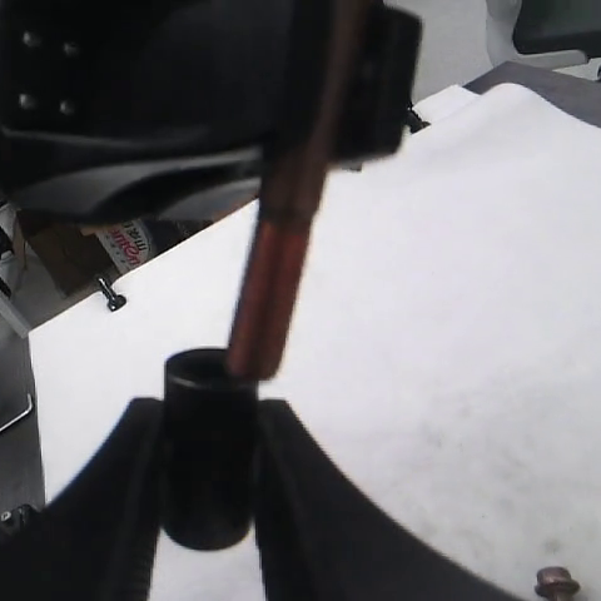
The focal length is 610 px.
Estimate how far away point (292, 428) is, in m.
0.102
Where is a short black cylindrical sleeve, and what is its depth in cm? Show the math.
Pixel: (208, 450)
Endpoints: (210, 348), (210, 550)
Apparent size = 550 − 348 = 202 px
Physical size ≈ 3.6 cm
Distance = focal length × physical size ÷ apparent size = 610 × 3.6 ÷ 202 = 10.9 cm
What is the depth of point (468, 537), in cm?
34.9
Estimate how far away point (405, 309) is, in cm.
50.5
